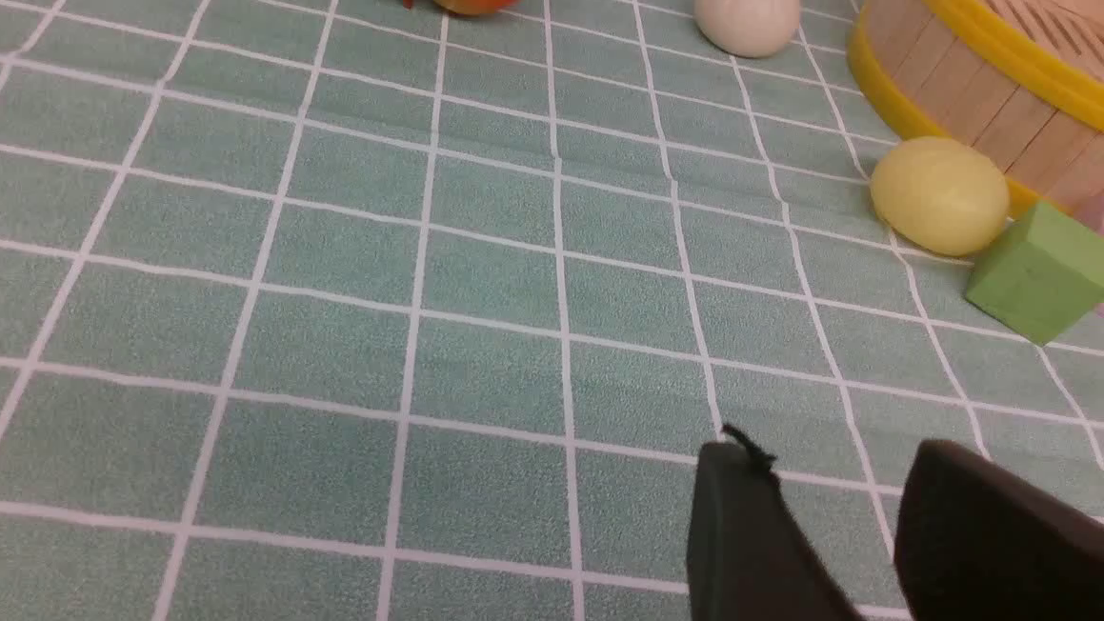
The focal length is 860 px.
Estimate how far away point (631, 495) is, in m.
0.233
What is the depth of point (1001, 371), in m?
0.309
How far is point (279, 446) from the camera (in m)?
0.215
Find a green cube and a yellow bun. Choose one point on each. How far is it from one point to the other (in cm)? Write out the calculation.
Green cube: pixel (1042, 271), depth: about 31.1 cm
Yellow bun: pixel (938, 194), depth: about 33.3 cm
Gap across the image: about 4.0 cm
Depth gap = 33.3 - 31.1 = 2.2 cm
Distance = sqrt(gap across the image^2 + depth gap^2) = sqrt(4.0^2 + 2.2^2) = 4.6 cm
